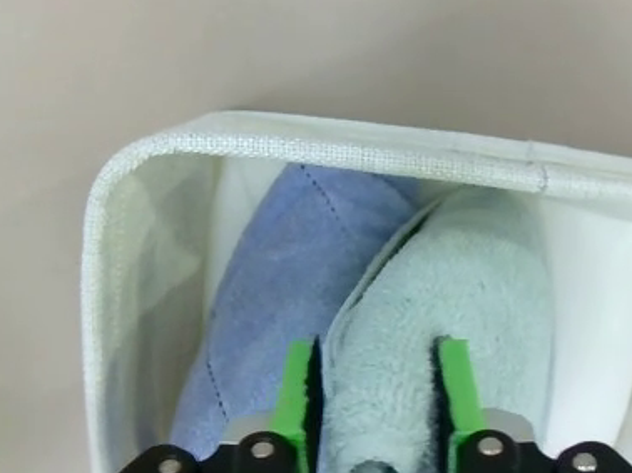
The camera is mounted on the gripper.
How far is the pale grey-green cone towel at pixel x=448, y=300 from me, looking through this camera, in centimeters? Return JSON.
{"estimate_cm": 16.1}
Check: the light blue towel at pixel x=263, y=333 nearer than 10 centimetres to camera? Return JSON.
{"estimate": false}
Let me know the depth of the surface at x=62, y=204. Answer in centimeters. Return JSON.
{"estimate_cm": 32.8}
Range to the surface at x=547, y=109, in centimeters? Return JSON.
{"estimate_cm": 30.0}
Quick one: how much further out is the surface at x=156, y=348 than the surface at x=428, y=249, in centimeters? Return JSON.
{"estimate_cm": 7.9}
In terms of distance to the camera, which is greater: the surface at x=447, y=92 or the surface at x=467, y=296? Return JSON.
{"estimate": "surface at x=447, y=92"}
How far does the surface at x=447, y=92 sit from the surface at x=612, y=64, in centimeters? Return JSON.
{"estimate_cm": 9.4}
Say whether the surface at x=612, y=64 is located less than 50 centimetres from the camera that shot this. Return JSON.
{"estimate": true}
